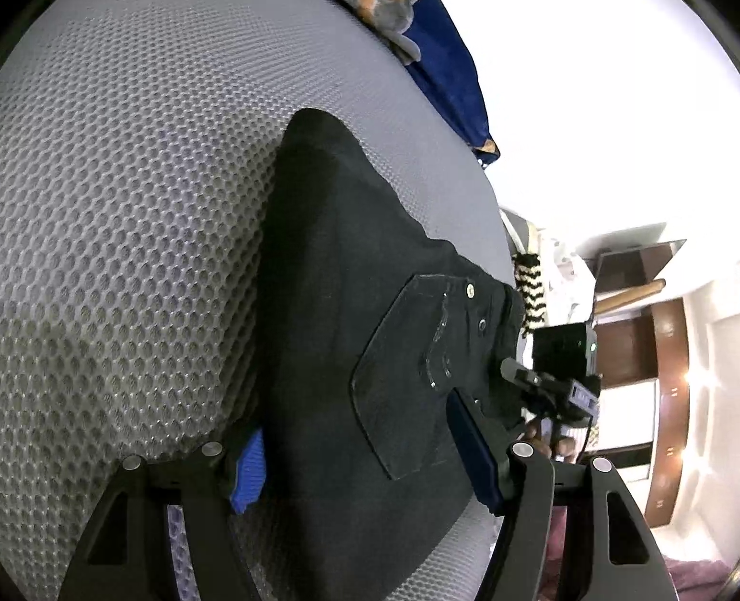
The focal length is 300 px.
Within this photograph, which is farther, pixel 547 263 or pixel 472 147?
pixel 547 263

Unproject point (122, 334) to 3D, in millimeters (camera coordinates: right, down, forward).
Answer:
(-75, 10, 65)

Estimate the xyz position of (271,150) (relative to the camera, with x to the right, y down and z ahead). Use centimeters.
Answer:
(-4.8, -7.5, 12.6)

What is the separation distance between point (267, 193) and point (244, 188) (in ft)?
0.043

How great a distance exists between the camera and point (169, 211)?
0.083 metres

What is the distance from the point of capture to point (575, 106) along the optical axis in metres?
0.427

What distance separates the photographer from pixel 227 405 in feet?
0.296

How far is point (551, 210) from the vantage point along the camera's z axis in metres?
0.909

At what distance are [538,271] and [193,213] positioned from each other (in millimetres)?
1050

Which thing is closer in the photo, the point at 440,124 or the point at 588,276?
the point at 440,124

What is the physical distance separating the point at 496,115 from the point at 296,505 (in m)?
0.740

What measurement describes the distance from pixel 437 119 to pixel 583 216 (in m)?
0.871

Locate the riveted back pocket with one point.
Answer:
[414, 377]

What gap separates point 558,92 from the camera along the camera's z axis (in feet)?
1.334

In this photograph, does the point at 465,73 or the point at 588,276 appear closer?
the point at 465,73

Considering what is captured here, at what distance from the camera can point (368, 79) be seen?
232 millimetres

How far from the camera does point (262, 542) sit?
8.4cm

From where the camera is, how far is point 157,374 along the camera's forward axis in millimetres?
72
